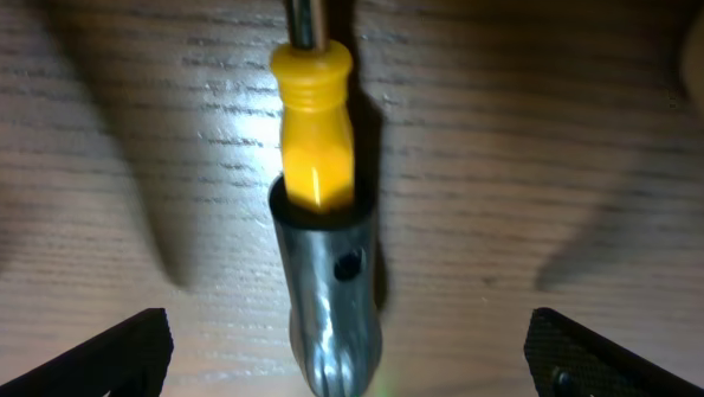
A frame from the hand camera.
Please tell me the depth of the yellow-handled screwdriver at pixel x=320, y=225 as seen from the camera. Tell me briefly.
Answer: The camera is 6.0 cm from the yellow-handled screwdriver at pixel x=320, y=225.
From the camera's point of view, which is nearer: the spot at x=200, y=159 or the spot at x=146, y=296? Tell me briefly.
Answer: That's the spot at x=200, y=159.
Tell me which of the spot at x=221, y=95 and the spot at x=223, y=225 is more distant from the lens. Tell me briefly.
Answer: My answer is the spot at x=223, y=225.
